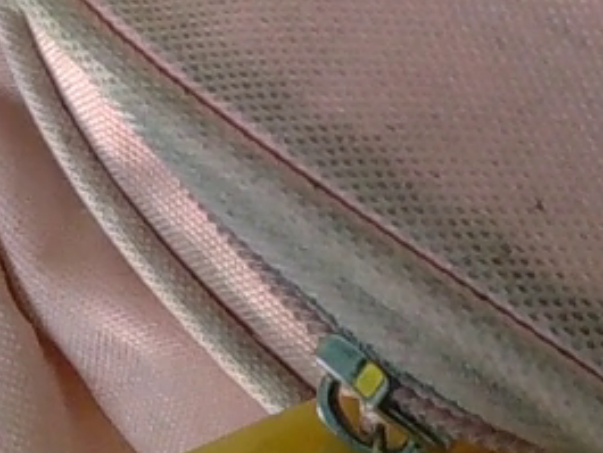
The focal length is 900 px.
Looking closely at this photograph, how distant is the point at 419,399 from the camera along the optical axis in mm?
77

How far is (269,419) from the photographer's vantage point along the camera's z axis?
86 mm

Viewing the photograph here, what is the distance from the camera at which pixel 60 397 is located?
118mm

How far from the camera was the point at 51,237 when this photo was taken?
0.385 ft

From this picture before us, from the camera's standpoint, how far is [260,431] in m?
0.09

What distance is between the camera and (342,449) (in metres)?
0.08

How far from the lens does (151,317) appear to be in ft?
0.35

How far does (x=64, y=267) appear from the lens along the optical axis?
0.380ft

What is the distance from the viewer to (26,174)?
0.392 ft
